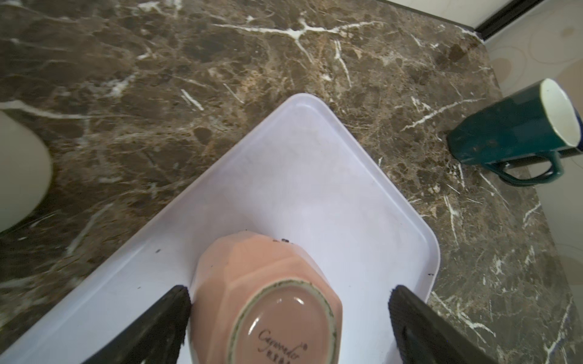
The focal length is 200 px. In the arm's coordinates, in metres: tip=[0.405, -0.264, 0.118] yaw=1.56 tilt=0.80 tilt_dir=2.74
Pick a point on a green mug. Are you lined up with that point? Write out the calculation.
Green mug: pixel (529, 125)
Spot straight below the gripper: (245, 271)
Error right in the image ~ 0.310 m
Error up in the image ~ 0.148 m
Image right, in the arm's axes = (cos(yaw), sin(yaw)) = (cos(1.56), sin(1.56)) = (0.011, 1.000)
Image up, in the arm's axes = (-sin(yaw), cos(yaw)) = (-1.000, 0.011)
Move = error right * image right + error up * image up = 0.310 * (0.011, 1.000) + 0.148 * (-1.000, 0.011) = (-0.145, 0.312) m
Target = tip + move = (0.405, -0.264) + (-0.145, 0.312) = (0.260, 0.048) m
Length of the move = sqrt((-0.145)**2 + 0.312**2) = 0.344 m
Lined up (within 0.02 m)? 0.344 >= 0.02, so no
